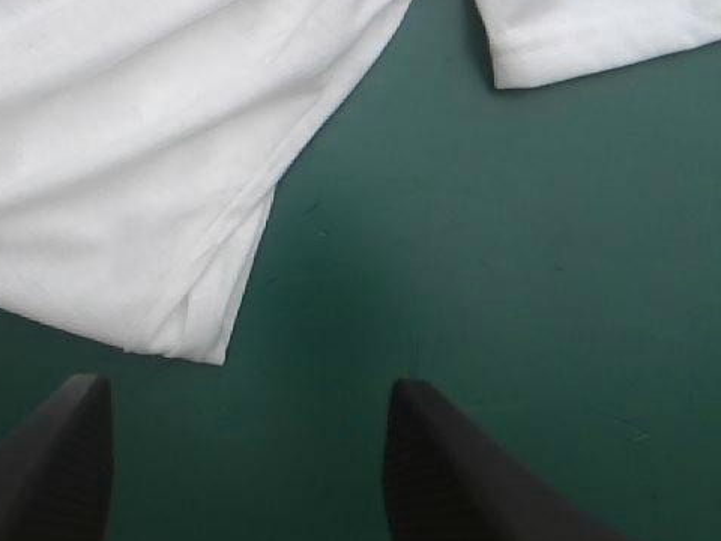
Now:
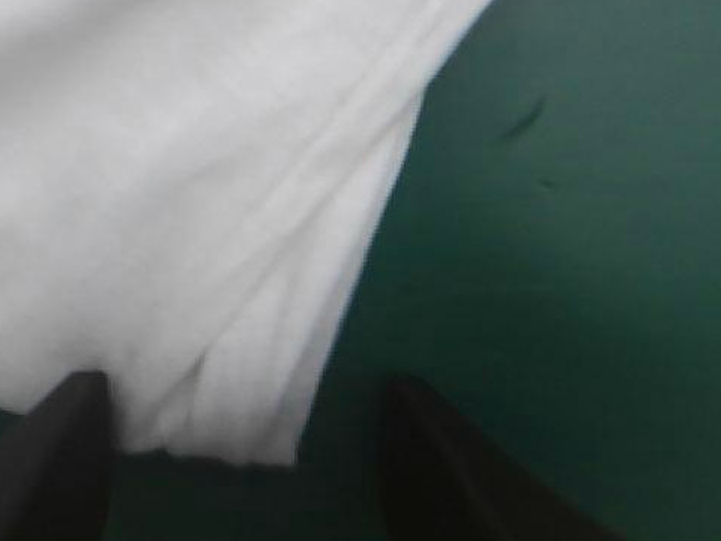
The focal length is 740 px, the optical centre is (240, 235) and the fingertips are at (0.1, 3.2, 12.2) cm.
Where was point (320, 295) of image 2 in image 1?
[235, 272]
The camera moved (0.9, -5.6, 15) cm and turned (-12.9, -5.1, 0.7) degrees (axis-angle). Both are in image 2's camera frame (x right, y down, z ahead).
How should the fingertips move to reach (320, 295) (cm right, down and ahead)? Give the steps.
In image 1: (235, 272)
Lens distortion: small
With the camera's turn undone = (235, 272) rotated by (12.9, 5.1, -0.7) degrees = (301, 103)
Parallax in y = 103 - 295 = -192 px
Pixels from centre = 103 - 235 = -132 px
Depth = (focal length * move down - pixels from centre * move ahead) / parallax = (740 * (-5.6) - (-132) * 15) / (-192) = (-4144 - (-1980)) / (-192) = -2164 / (-192) = 11.3 cm
Right of the camera = (x - centre x) * depth / focal length = (320 - 240) * 11.3 / 740 = 1.2 cm
Down from the camera = (y - centre y) * depth / focal length = (295 - 235) * 11.3 / 740 = 0.9 cm
From the fingertips = (right, down, depth) - fingertips = (1.2, 0.9, 11.3) - (0.1, 3.2, 12.2) = (1.1, -2.3, -0.9) cm
If I closed now, would that point be between the fingertips? no
